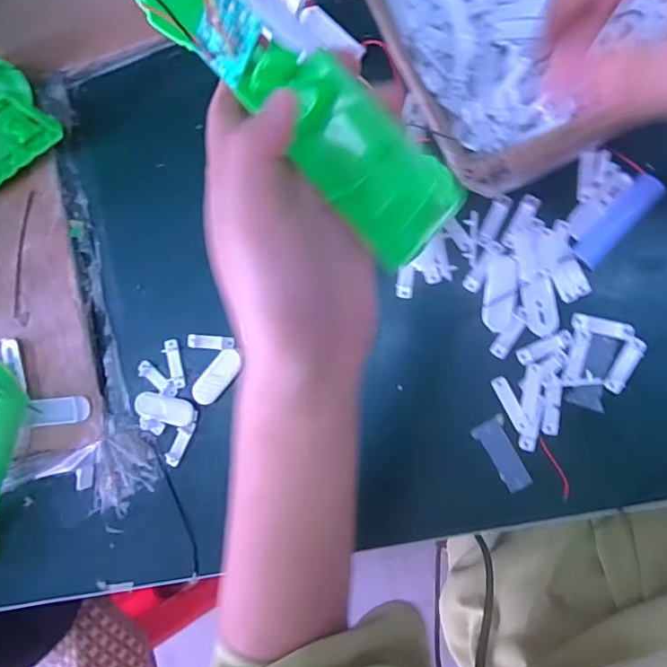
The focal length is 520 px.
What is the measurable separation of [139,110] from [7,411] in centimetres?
24.4

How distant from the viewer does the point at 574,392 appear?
319mm

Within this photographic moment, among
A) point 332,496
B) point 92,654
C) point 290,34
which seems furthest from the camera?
point 92,654

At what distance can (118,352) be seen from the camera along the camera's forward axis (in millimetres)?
448

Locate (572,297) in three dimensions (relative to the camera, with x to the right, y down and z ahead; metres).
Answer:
(0.159, -0.024, 0.316)

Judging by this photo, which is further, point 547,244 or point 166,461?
point 166,461

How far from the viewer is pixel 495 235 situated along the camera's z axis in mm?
333

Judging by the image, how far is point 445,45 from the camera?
28.3 centimetres

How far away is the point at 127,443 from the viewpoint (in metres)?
0.441

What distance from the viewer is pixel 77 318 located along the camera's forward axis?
0.449 metres

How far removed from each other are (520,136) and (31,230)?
0.386 m

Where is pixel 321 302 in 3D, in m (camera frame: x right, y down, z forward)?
(-0.001, -0.013, 0.205)

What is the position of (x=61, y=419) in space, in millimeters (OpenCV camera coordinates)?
(-196, 63, 451)

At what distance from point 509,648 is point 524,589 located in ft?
0.156

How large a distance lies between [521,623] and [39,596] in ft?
1.268

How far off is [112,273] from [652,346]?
0.401m

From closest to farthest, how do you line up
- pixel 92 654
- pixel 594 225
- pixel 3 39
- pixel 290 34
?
1. pixel 290 34
2. pixel 594 225
3. pixel 3 39
4. pixel 92 654

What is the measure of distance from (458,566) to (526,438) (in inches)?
7.52

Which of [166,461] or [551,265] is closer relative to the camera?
[551,265]

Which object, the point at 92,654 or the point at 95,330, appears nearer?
the point at 95,330

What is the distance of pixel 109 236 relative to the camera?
0.450 meters

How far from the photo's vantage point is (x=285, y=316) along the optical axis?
0.197m

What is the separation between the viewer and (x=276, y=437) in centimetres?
22.9
